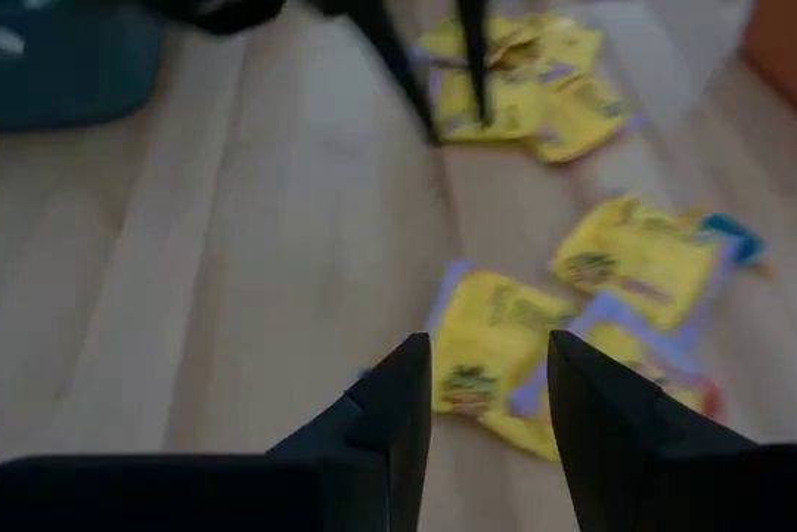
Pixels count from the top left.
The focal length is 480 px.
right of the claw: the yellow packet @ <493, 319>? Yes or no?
Yes.
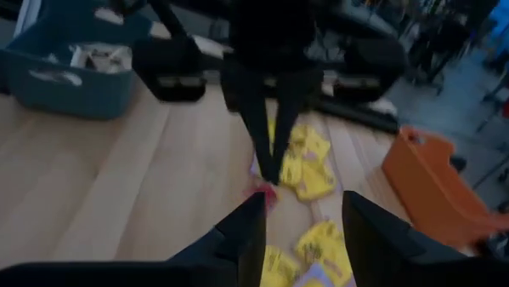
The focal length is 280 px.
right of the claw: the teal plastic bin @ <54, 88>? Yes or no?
No.
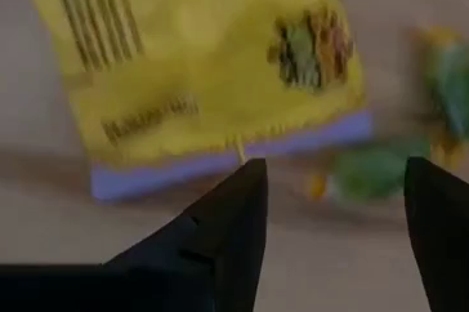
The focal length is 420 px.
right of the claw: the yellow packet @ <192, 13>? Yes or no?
No.
